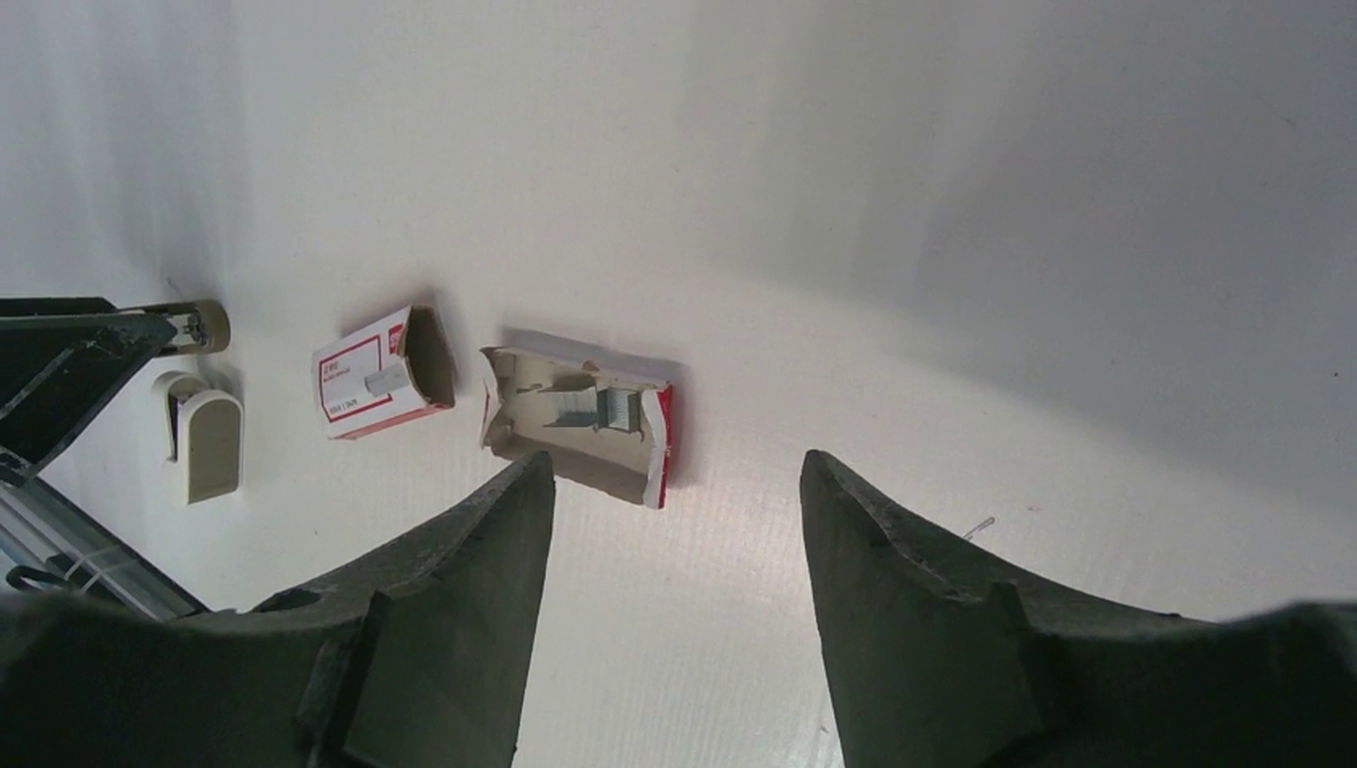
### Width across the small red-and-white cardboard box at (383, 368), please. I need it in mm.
39 mm wide.

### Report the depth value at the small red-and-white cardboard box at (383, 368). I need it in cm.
Looks like 25.5 cm.

